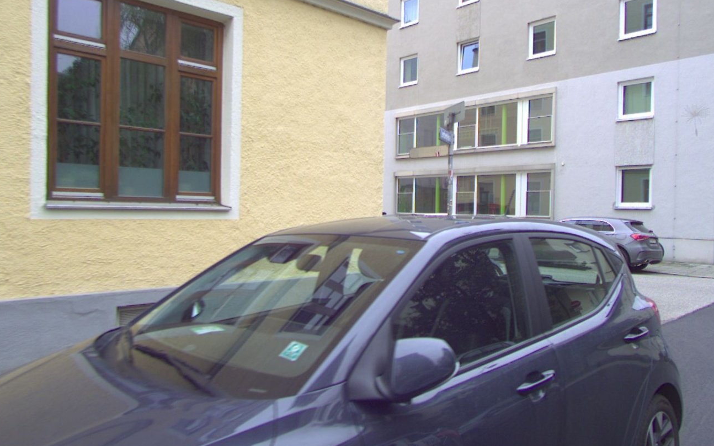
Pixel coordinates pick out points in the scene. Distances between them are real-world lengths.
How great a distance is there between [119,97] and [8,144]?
1455mm

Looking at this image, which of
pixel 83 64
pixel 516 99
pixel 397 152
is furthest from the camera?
pixel 397 152

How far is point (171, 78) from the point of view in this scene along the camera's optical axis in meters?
5.47

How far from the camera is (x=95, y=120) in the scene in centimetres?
506

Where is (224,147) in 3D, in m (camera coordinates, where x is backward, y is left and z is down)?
(-5.91, 1.45, -0.79)

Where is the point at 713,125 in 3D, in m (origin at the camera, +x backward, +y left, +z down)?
(-16.73, -10.65, -2.82)

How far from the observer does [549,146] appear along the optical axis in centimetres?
2059

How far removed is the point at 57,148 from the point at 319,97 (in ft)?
9.61

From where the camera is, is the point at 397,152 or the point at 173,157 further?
the point at 397,152

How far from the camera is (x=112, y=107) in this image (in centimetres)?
507

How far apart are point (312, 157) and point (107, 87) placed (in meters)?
2.39

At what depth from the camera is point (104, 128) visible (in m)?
5.04

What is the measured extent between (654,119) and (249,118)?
16204 millimetres

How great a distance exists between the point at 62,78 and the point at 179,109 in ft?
4.10

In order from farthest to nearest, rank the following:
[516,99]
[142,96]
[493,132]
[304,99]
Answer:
[493,132] > [516,99] > [304,99] > [142,96]

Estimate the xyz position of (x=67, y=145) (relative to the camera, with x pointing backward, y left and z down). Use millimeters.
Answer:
(-5065, 2741, -702)

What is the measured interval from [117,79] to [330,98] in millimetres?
2448

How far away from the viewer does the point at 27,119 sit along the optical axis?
4473mm

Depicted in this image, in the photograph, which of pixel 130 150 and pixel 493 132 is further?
pixel 493 132

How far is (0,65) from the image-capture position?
14.2 feet

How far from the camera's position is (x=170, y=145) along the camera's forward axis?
216 inches

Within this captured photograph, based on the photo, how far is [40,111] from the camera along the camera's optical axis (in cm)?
454

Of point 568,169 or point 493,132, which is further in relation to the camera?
point 493,132
